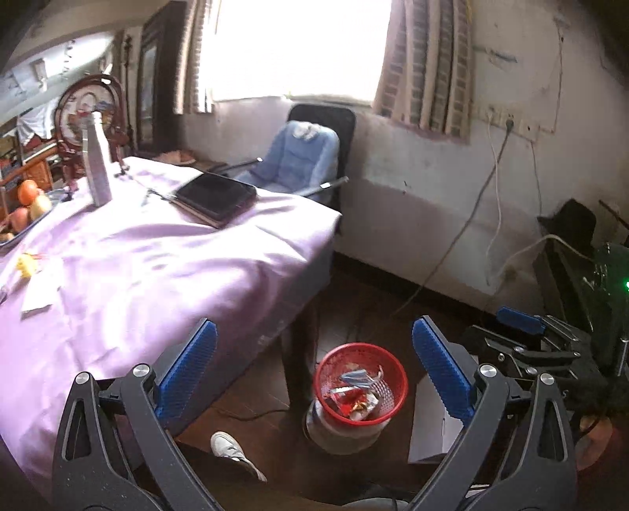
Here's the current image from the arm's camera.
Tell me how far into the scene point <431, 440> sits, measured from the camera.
519 mm.

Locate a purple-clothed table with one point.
<157, 259>

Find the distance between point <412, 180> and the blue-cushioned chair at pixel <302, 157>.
467 mm.

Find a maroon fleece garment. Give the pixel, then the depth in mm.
No maroon fleece garment in view, so I can't say.

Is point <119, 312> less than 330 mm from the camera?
Yes.

